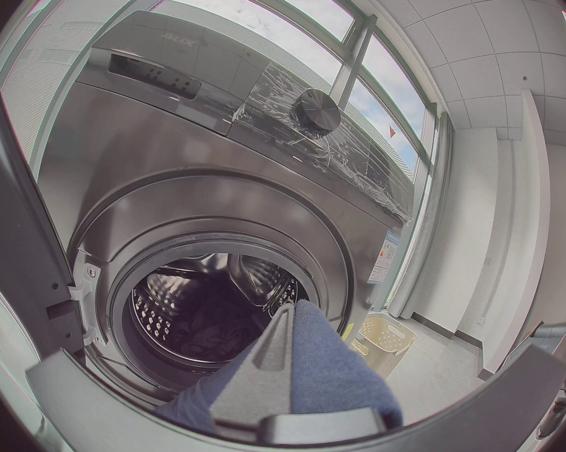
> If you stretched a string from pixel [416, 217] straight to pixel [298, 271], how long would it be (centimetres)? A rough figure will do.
207cm
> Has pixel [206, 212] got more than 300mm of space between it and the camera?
No
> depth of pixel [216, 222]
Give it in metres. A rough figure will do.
0.18m
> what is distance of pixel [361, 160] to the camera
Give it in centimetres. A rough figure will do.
22cm
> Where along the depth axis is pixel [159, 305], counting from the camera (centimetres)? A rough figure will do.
42cm
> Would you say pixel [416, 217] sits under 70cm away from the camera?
No
